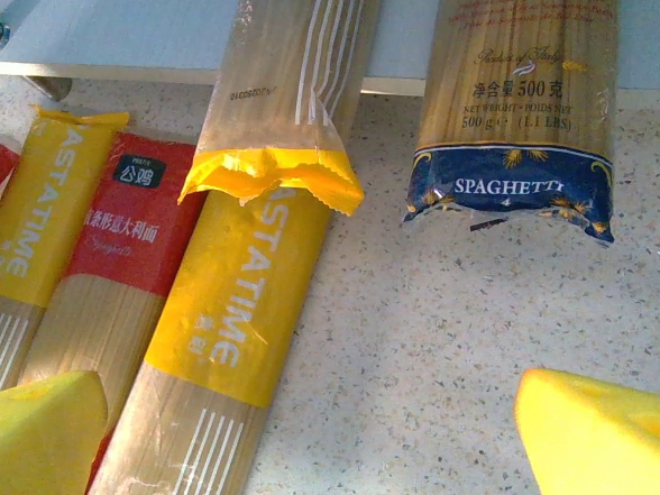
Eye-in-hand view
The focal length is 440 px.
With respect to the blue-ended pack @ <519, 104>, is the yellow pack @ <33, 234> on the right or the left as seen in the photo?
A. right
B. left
B.
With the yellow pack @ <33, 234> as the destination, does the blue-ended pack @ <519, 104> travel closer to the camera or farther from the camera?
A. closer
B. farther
B.
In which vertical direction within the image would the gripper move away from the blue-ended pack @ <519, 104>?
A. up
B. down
B.
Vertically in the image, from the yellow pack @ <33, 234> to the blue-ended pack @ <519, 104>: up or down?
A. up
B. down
A.
